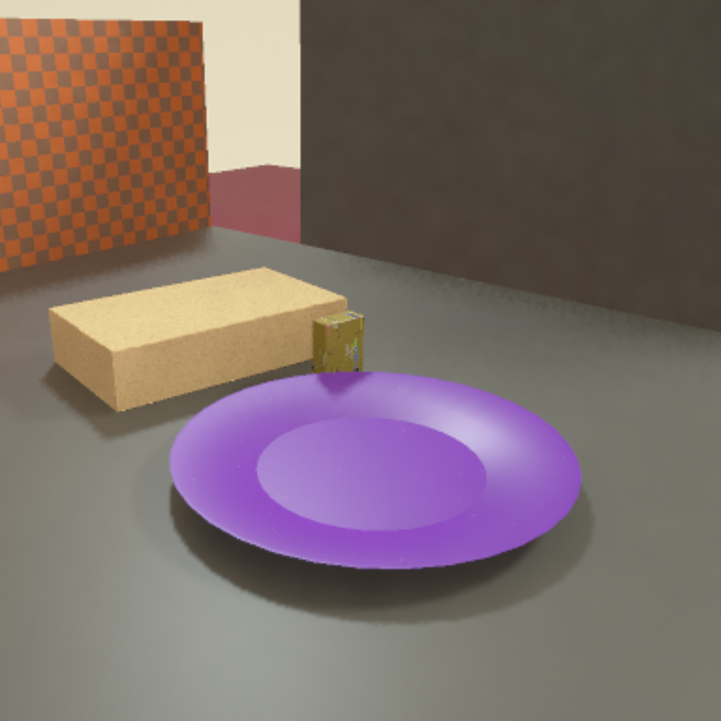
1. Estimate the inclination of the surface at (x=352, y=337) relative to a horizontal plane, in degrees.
90
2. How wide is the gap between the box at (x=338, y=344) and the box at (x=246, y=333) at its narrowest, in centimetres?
4.0
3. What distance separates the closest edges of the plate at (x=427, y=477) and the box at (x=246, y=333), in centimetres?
5.0
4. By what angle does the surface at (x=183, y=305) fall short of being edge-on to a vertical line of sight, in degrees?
90
